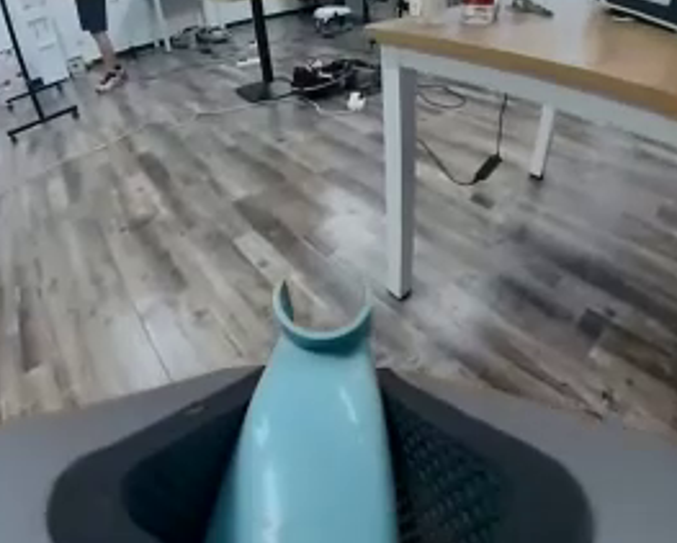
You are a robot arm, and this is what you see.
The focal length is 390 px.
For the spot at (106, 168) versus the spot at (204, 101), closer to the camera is the spot at (106, 168).
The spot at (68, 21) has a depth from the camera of 3.30 meters.
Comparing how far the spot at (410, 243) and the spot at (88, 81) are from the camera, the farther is the spot at (88, 81).
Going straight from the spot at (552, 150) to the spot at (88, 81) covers 4.30 meters.
